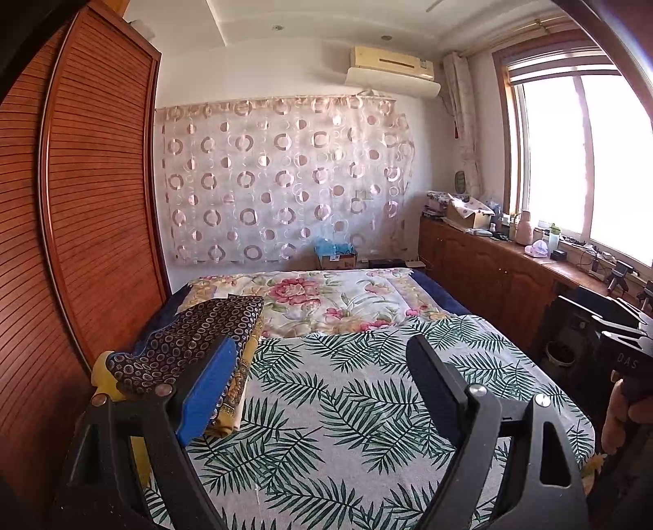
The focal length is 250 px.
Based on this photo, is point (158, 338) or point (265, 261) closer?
point (158, 338)

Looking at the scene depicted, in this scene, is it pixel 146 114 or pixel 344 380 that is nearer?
pixel 344 380

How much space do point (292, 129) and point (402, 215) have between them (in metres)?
1.228

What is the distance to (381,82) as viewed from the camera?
64.34 inches

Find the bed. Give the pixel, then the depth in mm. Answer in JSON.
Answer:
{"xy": [347, 407], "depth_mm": 339}

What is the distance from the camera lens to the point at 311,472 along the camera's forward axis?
0.236 meters

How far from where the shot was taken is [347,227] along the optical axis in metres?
2.178

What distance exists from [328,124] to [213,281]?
1532 mm

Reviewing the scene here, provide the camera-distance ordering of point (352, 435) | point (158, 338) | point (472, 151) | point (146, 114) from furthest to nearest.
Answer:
point (472, 151) → point (146, 114) → point (158, 338) → point (352, 435)

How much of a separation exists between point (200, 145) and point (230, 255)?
3.281ft

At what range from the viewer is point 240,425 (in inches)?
11.87

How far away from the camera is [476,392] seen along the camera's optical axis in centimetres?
6.6

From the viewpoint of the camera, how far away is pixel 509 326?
121.4cm

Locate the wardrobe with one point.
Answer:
[94, 203]

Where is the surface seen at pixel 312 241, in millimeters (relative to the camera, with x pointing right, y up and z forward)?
(-71, 276, 2181)

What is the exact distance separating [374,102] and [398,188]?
0.821 meters

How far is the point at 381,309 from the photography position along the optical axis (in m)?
1.132

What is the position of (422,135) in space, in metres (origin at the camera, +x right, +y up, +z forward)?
(0.951, 1.286, 1.959)

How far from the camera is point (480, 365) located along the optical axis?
0.388m
